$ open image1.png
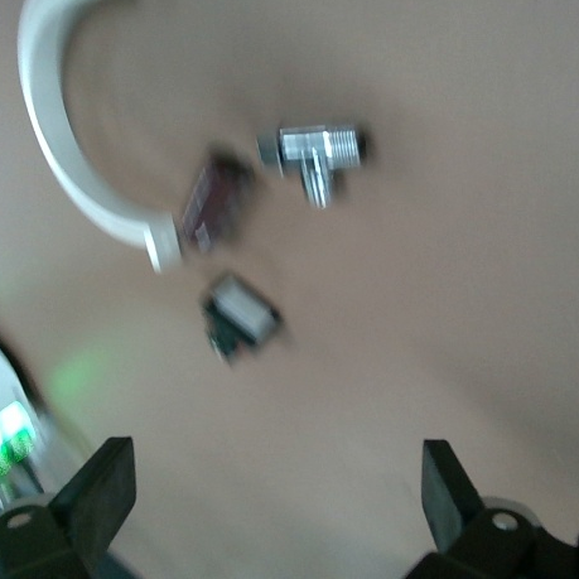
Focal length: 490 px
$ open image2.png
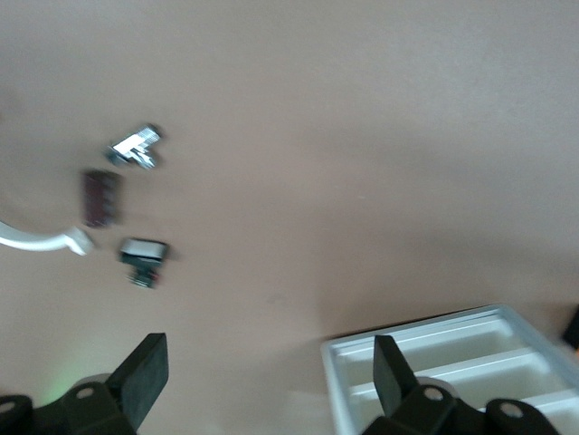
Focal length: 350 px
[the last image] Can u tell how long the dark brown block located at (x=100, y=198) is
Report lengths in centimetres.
Looks like 6.4 cm.
